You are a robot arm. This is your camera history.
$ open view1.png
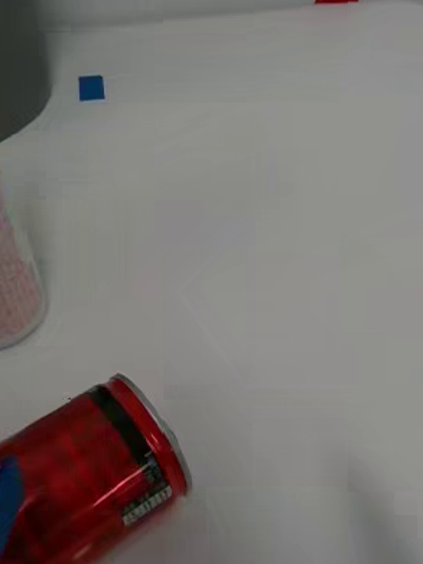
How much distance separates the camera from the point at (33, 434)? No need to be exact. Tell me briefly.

Approximately 19 centimeters.

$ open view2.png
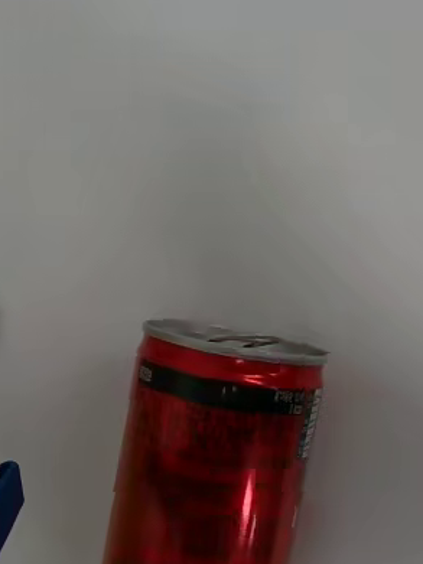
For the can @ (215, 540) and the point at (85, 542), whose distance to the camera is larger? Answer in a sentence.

It would be the point at (85, 542).

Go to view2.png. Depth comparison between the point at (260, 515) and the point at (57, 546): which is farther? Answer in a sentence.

My answer is the point at (57, 546).

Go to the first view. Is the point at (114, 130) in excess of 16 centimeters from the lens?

yes

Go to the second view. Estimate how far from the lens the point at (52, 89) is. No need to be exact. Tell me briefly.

Around 21 centimeters.

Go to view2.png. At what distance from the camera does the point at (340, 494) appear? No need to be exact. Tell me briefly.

18 centimeters, roughly.

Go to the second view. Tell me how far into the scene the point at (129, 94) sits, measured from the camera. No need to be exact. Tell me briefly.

20 centimeters.

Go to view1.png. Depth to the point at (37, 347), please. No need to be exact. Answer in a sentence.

I'd say 27 centimeters.

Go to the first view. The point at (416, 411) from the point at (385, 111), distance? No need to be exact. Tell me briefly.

Around 25 centimeters.

